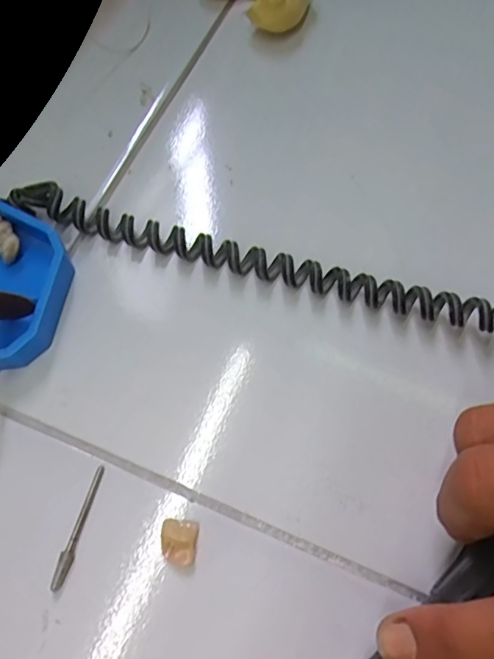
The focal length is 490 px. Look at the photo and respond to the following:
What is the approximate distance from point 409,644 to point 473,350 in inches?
4.69

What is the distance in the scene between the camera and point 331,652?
0.174 meters

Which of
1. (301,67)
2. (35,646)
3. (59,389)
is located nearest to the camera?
(35,646)

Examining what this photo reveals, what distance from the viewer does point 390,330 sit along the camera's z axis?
21.9 centimetres

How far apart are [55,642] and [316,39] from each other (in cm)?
61.1

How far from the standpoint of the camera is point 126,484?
0.195 metres

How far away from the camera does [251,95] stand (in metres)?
0.722

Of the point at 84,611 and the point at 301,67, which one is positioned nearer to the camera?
the point at 84,611

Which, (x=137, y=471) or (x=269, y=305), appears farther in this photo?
(x=269, y=305)

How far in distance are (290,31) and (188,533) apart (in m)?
0.271

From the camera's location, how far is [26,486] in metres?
0.193

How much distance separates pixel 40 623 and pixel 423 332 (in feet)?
0.614

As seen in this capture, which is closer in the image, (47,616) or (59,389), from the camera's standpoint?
(47,616)

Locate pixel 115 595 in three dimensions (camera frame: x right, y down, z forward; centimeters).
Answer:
(-4.8, 9.7, 18.3)

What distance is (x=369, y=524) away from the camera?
0.627 feet

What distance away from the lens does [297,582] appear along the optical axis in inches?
7.21

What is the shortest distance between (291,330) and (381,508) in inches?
3.14

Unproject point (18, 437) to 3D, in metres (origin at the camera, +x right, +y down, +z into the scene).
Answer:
(-0.092, 0.043, 0.199)

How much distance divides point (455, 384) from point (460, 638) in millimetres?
98

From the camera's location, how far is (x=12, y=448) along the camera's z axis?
7.80 inches

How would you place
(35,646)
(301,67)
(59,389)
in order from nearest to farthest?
1. (35,646)
2. (59,389)
3. (301,67)

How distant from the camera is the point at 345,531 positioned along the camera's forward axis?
19.1cm

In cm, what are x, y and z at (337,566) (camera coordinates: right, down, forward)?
(3.4, 8.8, 18.6)
